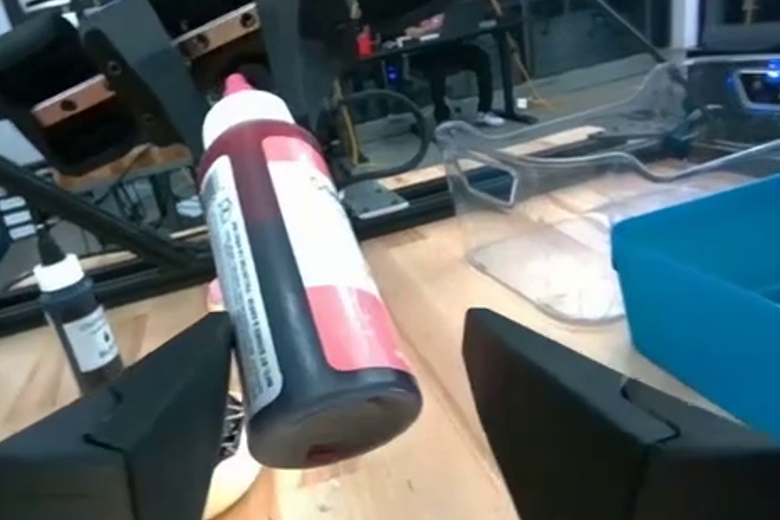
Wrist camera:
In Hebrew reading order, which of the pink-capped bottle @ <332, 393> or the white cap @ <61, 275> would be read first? The pink-capped bottle
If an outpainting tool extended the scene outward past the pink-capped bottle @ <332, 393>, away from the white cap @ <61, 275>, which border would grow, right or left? Right
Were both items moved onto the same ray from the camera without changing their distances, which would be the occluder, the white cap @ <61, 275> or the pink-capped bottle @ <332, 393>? The pink-capped bottle
